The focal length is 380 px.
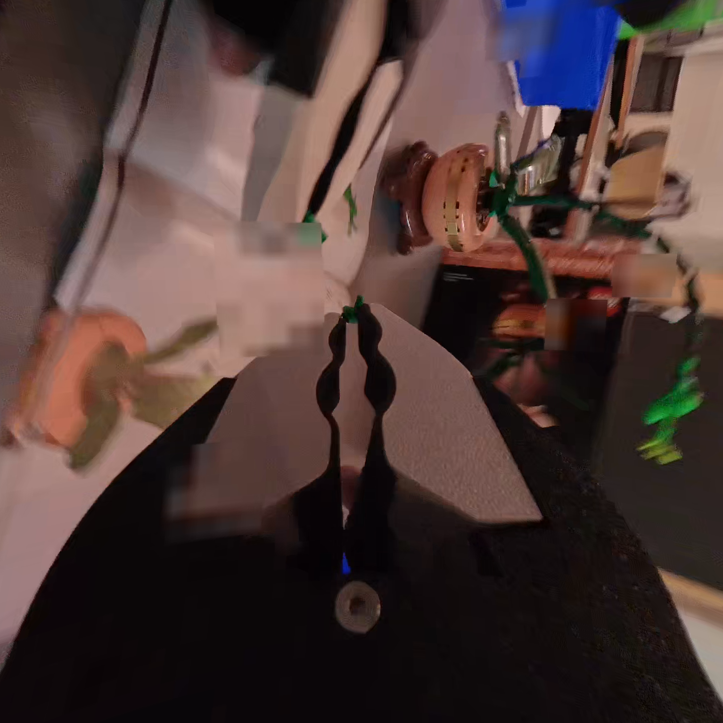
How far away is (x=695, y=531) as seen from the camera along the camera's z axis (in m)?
0.403

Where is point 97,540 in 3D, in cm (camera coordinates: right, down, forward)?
(-4.2, 2.8, 6.2)

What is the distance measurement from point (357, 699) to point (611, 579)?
4.0 centimetres

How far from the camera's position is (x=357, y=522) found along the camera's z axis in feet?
0.675

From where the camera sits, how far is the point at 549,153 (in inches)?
12.00

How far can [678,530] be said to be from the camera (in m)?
0.407

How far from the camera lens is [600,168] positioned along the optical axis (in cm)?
184.7

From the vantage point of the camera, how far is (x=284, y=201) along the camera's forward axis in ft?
0.384

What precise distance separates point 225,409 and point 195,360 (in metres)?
0.117

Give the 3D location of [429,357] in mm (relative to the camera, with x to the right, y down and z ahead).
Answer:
(18, -2, 101)

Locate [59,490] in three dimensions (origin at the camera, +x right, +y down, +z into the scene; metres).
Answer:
(-0.120, 0.050, 0.153)

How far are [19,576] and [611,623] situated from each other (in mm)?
196

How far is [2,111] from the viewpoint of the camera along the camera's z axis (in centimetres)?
11.2

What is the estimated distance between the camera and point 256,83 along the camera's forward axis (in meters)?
0.180

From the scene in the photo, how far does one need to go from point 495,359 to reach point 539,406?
59mm

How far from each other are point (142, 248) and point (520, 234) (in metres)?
0.249

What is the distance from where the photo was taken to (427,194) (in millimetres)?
285
